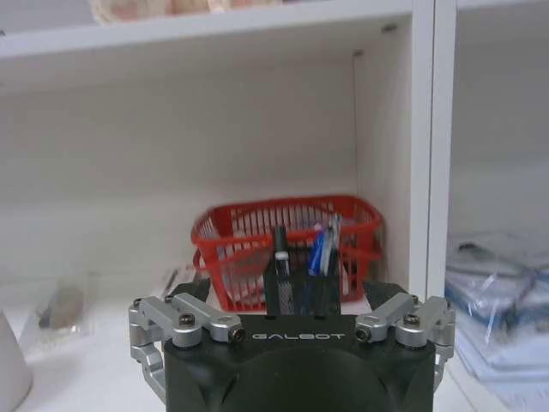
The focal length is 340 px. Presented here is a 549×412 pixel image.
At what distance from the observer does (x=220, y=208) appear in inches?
21.85

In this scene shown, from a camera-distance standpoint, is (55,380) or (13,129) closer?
(55,380)

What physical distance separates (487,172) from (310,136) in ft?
0.994

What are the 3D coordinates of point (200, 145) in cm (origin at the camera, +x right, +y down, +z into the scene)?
(-11.6, -10.5, 55.8)

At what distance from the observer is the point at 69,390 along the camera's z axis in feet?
1.132

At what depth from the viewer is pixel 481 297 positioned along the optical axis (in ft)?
1.174

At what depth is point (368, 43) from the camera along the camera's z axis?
0.409 meters

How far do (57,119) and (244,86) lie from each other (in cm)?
31.6

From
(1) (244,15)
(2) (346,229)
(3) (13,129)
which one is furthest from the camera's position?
(3) (13,129)

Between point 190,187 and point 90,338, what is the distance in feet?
0.880

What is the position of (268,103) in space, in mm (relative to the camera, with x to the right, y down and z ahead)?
(-4, -169, 539)

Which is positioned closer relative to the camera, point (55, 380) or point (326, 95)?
point (55, 380)

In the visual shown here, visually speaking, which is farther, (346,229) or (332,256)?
(346,229)

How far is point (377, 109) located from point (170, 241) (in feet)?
1.339

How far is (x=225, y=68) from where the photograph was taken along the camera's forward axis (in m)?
0.484

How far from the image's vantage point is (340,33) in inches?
13.29

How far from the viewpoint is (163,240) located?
60.4cm

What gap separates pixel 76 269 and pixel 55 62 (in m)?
0.411

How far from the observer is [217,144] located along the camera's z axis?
1.829ft

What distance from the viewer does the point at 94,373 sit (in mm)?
366

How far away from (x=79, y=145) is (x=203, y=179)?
216 millimetres

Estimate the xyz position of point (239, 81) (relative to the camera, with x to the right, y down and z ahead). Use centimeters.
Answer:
(-4.8, -20.2, 53.1)

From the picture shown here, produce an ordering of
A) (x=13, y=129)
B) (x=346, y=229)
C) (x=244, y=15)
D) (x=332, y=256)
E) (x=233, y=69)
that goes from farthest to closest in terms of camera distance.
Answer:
(x=13, y=129), (x=233, y=69), (x=346, y=229), (x=332, y=256), (x=244, y=15)
